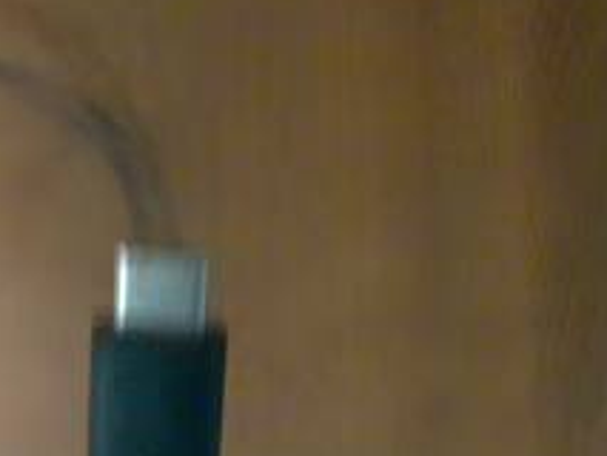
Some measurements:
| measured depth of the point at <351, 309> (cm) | 31.0 |
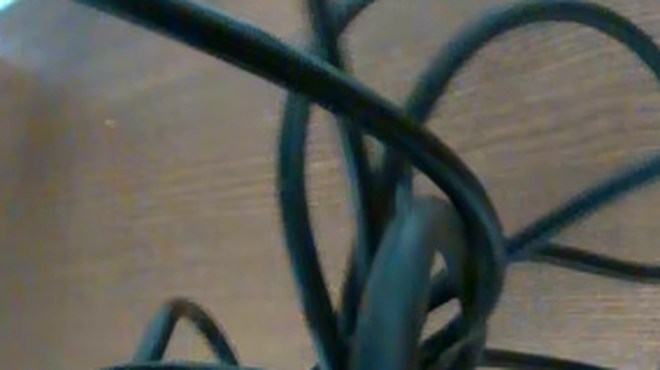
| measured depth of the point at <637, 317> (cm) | 25.8 |
